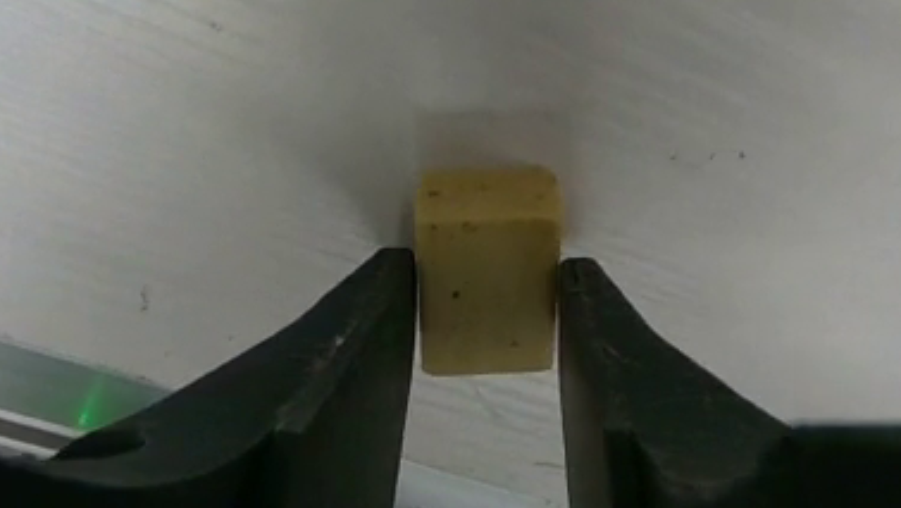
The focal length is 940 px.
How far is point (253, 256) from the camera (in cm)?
14.9
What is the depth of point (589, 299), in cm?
11.9
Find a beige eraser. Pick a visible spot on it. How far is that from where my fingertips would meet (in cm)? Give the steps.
Where the fingertips would meet: at (483, 270), depth ≈ 14.9 cm
Beige eraser: at (487, 222), depth ≈ 13.4 cm
Ahead = object depth − fingertip depth = 13.4 − 14.9 = -1.5 cm
Right of the fingertips ≈ 0.1 cm
Down from the fingertips ≈ -0.9 cm
Distance = √(ahead² + right² + down²) = √((-1.5)² + 0.1² + (-0.9)²) = 1.8 cm
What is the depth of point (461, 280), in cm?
13.9
